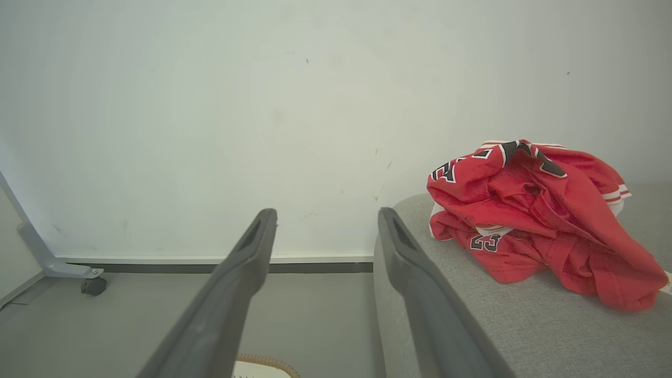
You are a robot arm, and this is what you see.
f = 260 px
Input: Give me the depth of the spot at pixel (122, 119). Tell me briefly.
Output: Its depth is about 61.8 cm.
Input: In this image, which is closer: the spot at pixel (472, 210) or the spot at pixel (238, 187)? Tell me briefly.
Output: Closer: the spot at pixel (472, 210)
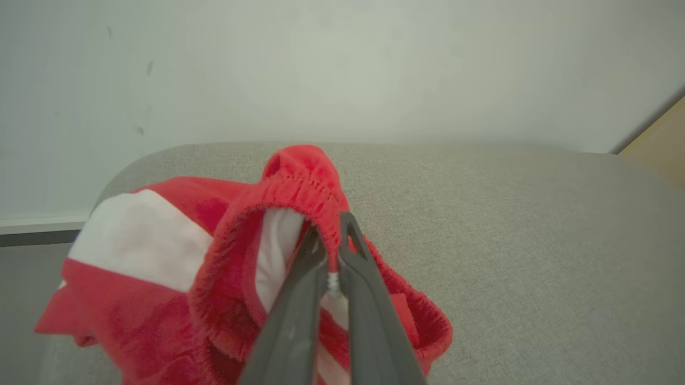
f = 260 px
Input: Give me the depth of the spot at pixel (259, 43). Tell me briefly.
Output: Its depth is about 29.7 cm.
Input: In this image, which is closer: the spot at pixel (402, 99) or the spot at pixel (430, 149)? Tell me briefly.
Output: Closer: the spot at pixel (430, 149)
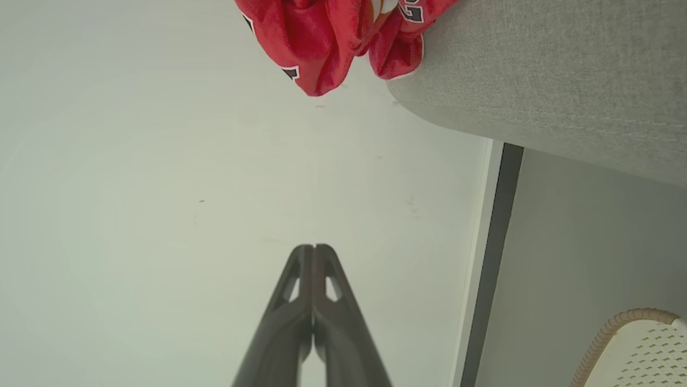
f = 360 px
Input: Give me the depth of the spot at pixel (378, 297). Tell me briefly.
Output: Its depth is about 73.6 cm.
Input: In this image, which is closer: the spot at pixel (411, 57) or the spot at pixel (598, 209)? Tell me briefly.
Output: Closer: the spot at pixel (411, 57)
